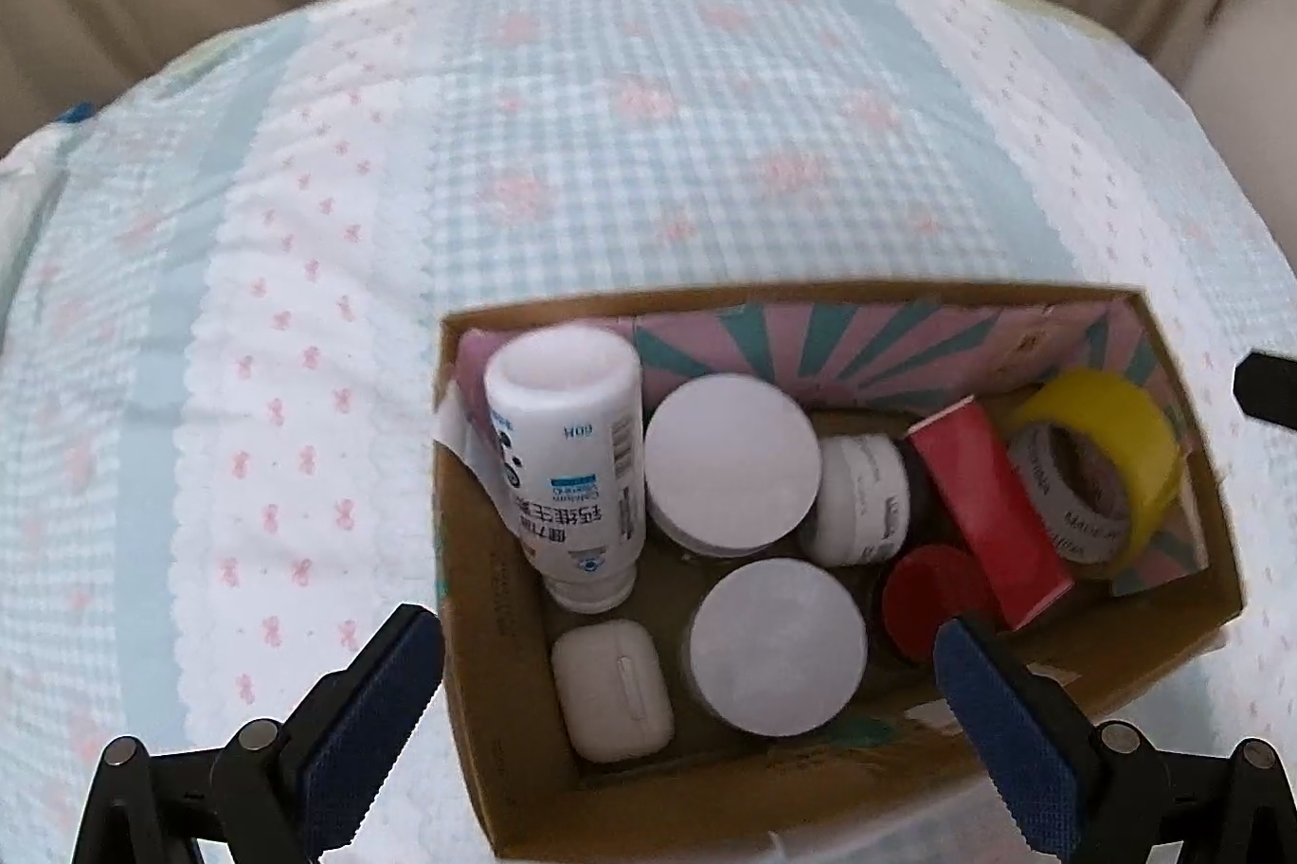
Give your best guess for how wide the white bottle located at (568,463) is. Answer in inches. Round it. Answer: about 2 inches
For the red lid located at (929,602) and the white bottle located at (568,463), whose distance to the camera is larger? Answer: the red lid
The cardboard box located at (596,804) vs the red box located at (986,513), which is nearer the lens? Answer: the cardboard box
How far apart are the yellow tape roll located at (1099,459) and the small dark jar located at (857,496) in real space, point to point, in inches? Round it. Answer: about 4 inches
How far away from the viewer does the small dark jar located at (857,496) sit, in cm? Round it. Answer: about 22 centimeters
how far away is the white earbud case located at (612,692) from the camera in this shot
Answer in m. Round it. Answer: about 0.22 meters
